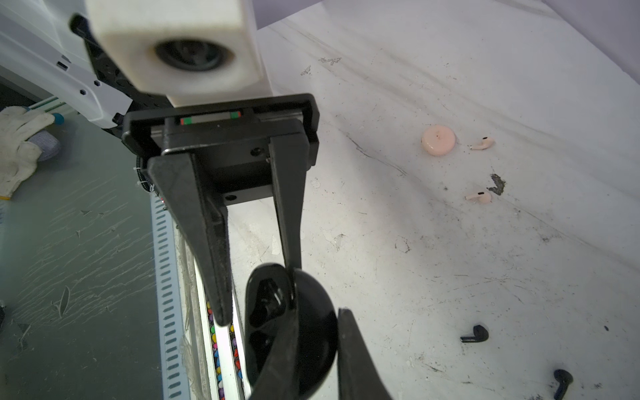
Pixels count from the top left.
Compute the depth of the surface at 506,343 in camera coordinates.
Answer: 27.9 cm.
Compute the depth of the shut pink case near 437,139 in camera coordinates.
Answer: 35.7 cm.
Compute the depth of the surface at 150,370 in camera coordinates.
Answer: 33.8 cm.
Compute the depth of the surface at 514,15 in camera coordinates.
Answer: 43.2 cm.
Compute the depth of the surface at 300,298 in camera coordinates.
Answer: 9.1 cm.
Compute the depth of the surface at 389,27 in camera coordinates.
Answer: 47.5 cm.
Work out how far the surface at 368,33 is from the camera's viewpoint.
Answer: 48.0 cm.
